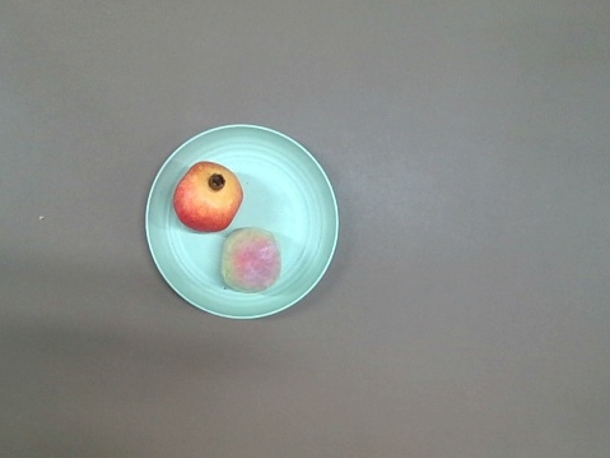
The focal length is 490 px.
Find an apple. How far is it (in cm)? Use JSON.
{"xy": [208, 195], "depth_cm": 50.5}
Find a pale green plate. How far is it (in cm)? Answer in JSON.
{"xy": [289, 202], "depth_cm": 59.2}
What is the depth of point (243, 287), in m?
0.552
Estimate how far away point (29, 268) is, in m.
0.589
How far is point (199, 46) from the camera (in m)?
0.563
